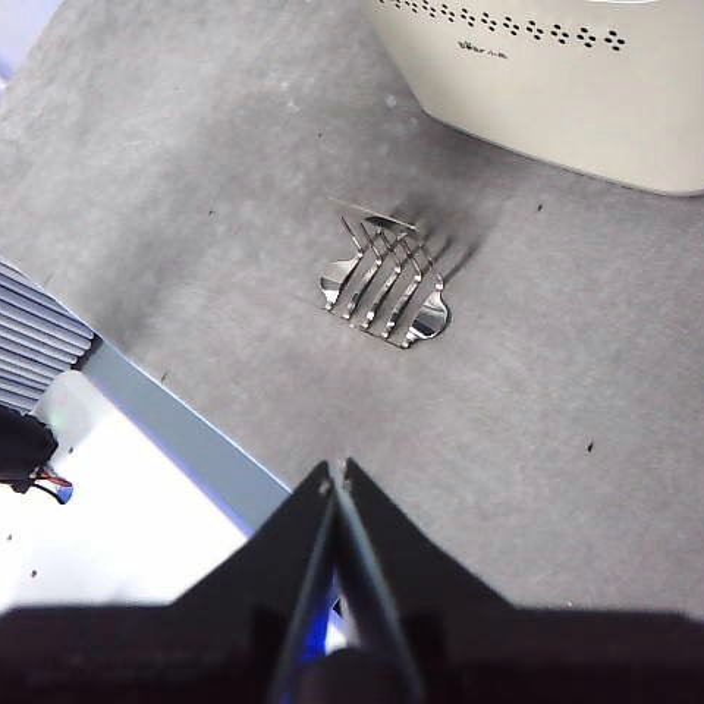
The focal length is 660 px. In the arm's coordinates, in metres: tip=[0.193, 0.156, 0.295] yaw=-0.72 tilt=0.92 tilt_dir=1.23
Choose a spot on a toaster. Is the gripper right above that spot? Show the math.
Toaster: at (663, 96)
Going straight down, the gripper lands at: (568, 622)
Offset right in the image ≈ 0.092 m
Offset up in the image ≈ 0.219 m
Image right, in the arm's axes = (cos(yaw), sin(yaw)) = (cos(-0.72), sin(-0.72)) = (0.752, -0.659)
Image up, in the arm's axes = (-sin(yaw), cos(yaw)) = (0.659, 0.752)
Move = offset right · image right + offset up · image up = 0.092 · (0.752, -0.659) + 0.219 · (0.659, 0.752) = (0.214, 0.104) m
Target = tip + move = (0.193, 0.156) + (0.214, 0.104) = (0.407, 0.260) m
Distance to move = √(0.214² + 0.104²) = 0.238 m
Lined up (within 0.02 m)? 0.238 ≥ 0.02, so no
